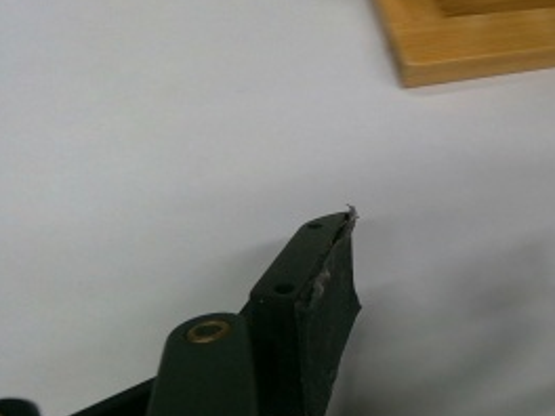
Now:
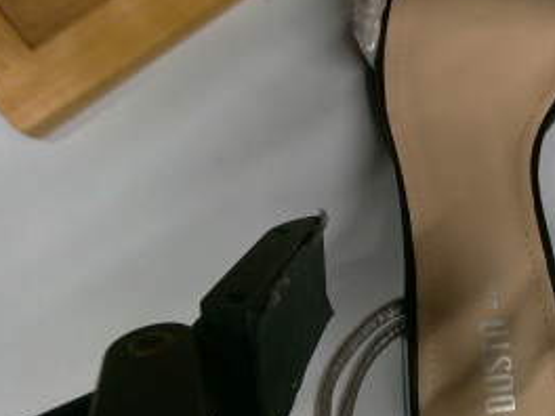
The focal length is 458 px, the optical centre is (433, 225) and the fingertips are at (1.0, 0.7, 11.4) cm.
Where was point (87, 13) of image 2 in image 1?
[500, 11]
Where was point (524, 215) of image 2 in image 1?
out of view
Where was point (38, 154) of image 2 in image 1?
[394, 100]
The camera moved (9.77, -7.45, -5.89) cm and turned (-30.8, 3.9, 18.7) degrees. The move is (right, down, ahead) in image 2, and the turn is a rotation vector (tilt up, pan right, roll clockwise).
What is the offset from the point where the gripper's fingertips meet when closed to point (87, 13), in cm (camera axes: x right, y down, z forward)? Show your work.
In image 1: (500, 11)
Lens distortion: small
Without the rotation = (500, 11) rotated by (30.8, -3.9, -18.7) degrees = (326, -458)
Shift in y = -458 − 13 = -471 px
Pixels from centre = -458 − 225 = -683 px
Depth = (focal length × move down − pixels from centre × move ahead) ÷ shift = (458 × (-7.45) − (-683) × (-5.89)) ÷ (-471) = (-3412.1 − 4022.87) ÷ (-471) = -7434.97 ÷ (-471) = 15.8 cm
Right of the camera ≈ -12.1 cm
Down from the camera ≈ -7.4 cm
Offset = (right, down, depth) − fingertips = (-12.1, -7.4, 15.8) − (1.0, 0.7, 11.4) = (-13.1, -8.1, 4.4) cm
Would the fingertips close on that exact spot? no
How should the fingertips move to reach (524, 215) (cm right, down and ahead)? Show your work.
In image 1: out of view, so can't triangulate
Estimated depth ≈ 15.3 cm
Right of the camera = (x − centre x) × depth ÷ focal length = (524 − 433) × 15.3 ÷ 458 = 3.0 cm
Down from the camera = (y − centre y) × depth ÷ focal length = (215 − 225) × 15.3 ÷ 458 = -0.3 cm
Offset = (right, down, depth) − fingertips = (3.0, -0.3, 15.3) − (1.0, 0.7, 11.4) = (2.0, -1.0, 3.9) cm
Would the fingertips close on that exact spot? no
